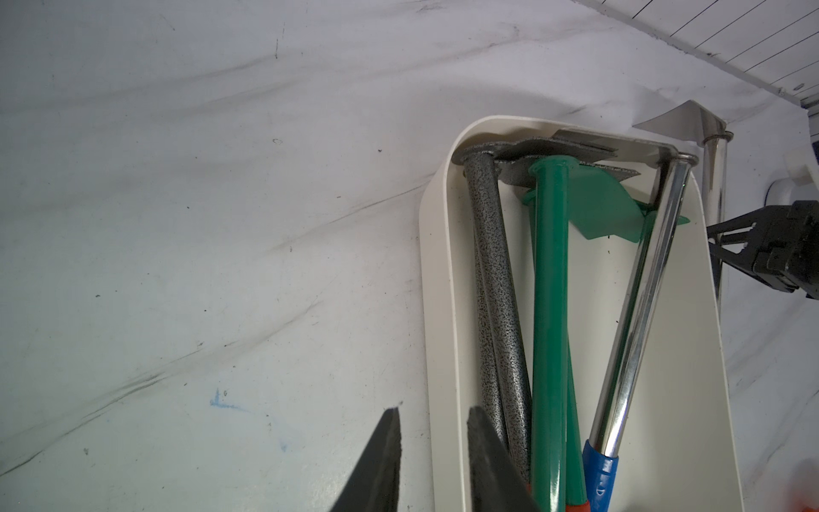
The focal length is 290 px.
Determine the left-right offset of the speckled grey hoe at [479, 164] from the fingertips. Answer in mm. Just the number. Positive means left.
-41
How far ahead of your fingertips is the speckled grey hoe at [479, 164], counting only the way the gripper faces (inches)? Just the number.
5.9
